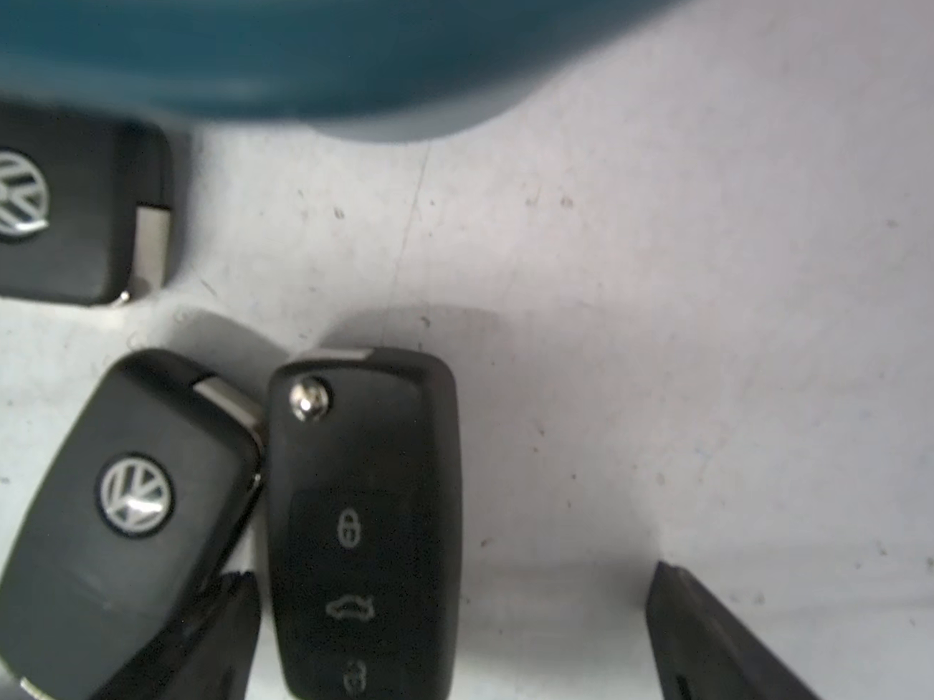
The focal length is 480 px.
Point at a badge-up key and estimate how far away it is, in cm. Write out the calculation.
Pixel: (122, 528)
Endpoints: (32, 693), (216, 377)
Size in the image = √((216 − 32)² + (693 − 377)²) = 366 px
Real size ≈ 6.4 cm
Distance = focal length × real size ÷ size in the image = 480 × 6.4 ÷ 366 = 8.4 cm
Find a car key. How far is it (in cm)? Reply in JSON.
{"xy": [365, 534], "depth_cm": 7.9}
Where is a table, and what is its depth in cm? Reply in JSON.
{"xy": [822, 341], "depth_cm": 9.3}
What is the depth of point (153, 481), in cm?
8.2
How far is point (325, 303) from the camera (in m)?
0.094
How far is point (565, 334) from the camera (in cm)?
9.4
